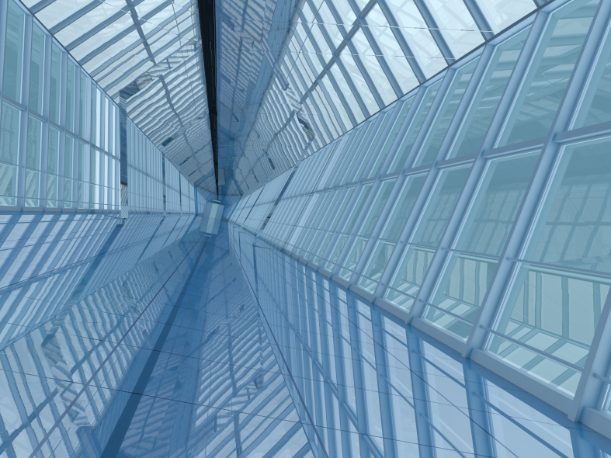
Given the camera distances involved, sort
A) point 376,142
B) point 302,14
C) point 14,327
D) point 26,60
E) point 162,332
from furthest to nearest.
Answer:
point 376,142 → point 26,60 → point 302,14 → point 162,332 → point 14,327

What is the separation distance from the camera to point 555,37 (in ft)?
121

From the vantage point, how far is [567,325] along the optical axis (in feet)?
113

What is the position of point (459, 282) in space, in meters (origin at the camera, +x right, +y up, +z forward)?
(5.99, -1.98, 27.47)

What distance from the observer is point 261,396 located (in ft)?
12.2

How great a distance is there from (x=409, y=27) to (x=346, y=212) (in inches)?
285

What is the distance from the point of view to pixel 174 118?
25496 millimetres

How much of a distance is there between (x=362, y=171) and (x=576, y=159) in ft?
44.6

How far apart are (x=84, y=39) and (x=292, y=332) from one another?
12812 mm

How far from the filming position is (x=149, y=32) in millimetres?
12386

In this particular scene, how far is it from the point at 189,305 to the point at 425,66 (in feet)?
27.2

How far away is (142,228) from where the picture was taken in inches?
780

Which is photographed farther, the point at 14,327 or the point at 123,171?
the point at 123,171

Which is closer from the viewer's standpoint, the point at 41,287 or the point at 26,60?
the point at 41,287

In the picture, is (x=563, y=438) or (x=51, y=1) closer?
(x=563, y=438)

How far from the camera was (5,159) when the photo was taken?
28.4 m

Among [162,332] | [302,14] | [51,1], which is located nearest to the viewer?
[162,332]

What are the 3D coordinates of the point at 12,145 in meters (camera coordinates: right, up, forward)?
(-12.44, 3.49, 28.90)

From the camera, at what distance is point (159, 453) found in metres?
2.64

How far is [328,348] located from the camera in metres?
5.65

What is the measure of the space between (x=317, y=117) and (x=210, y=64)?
7.29m

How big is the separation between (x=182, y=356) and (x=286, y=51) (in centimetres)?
848

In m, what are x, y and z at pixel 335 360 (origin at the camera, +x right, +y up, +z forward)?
(0.21, -0.87, 5.17)
